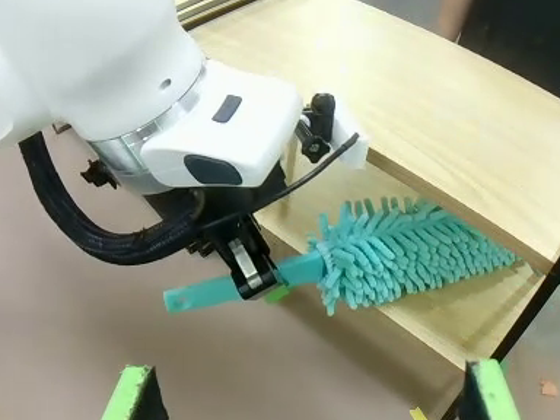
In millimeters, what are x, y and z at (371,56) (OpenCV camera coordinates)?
(85, -146, 479)

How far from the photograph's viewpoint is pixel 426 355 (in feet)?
2.09

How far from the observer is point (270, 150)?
27.6 centimetres

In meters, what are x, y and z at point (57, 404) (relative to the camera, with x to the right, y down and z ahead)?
(-0.277, 0.236, 0.581)

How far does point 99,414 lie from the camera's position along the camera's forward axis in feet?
1.89

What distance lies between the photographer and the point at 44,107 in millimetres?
259

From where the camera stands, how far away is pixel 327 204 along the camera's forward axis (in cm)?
59.8

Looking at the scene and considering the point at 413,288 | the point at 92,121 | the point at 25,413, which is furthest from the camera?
the point at 25,413

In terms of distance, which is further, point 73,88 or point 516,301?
point 516,301

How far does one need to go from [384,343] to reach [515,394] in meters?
0.18

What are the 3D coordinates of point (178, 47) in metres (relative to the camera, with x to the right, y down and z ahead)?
(-0.055, -0.088, 0.272)

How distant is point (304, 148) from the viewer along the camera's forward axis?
1.127 ft

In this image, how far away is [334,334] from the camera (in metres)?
0.66

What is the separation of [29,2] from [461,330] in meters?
0.46

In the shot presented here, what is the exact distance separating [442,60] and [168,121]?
1.016ft

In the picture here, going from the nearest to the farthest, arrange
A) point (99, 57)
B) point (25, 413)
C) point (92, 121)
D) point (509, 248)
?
point (99, 57) < point (92, 121) < point (509, 248) < point (25, 413)

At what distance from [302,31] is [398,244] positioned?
0.750 ft

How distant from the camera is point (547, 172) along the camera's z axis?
38.0 centimetres

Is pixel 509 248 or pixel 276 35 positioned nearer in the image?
pixel 509 248

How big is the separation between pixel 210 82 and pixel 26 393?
507 mm

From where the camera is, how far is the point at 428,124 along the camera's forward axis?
412 millimetres

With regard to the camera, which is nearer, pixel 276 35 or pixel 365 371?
pixel 276 35

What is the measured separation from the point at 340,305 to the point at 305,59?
0.35 metres
